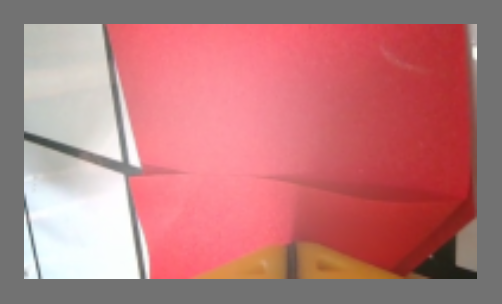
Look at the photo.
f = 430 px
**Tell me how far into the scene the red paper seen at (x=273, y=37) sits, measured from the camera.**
It's about 8.6 cm away.

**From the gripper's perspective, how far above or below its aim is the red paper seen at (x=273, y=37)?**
Shift 4.6 cm up to line up.

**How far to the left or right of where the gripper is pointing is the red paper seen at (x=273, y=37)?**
Roughly 0.4 cm to the left.

